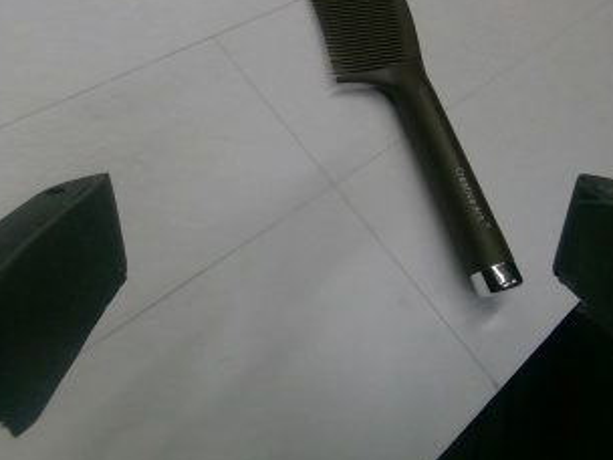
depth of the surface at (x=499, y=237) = 6.9 inches
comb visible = yes
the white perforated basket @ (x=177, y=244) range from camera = not found
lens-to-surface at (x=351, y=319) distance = 6.8 inches
